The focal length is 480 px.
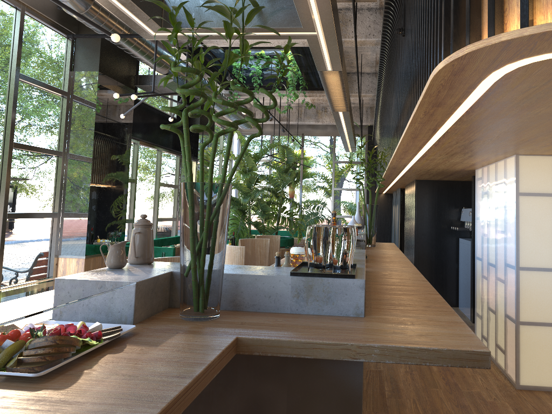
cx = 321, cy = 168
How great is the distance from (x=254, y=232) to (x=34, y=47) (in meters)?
9.06

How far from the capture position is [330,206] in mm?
14321

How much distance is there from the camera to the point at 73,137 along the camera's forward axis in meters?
6.48

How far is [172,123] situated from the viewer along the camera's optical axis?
9.74 metres

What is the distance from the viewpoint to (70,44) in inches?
257

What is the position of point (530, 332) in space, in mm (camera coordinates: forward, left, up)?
(4132, -1807, -1417)

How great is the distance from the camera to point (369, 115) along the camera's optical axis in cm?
1357

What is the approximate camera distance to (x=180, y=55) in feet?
6.52

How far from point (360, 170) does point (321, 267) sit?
12.3 m

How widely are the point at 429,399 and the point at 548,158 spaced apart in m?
2.29

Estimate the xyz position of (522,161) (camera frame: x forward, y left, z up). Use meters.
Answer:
(4.27, -1.79, 0.06)

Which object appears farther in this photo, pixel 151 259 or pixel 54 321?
pixel 151 259

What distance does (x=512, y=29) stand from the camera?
1588mm

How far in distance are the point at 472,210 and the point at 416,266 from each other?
1.54 metres

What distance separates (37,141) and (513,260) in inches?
223

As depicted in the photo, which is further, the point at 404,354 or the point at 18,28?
the point at 18,28

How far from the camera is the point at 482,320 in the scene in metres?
5.32

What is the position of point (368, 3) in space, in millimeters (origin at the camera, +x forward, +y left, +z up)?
(6846, -666, 2363)

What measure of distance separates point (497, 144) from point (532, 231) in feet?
3.31

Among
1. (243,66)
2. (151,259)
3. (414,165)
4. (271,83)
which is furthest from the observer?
(243,66)

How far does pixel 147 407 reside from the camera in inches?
39.9

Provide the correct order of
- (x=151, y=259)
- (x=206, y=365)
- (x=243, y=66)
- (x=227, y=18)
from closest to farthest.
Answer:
1. (x=206, y=365)
2. (x=227, y=18)
3. (x=151, y=259)
4. (x=243, y=66)

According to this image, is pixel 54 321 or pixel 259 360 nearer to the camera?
pixel 54 321
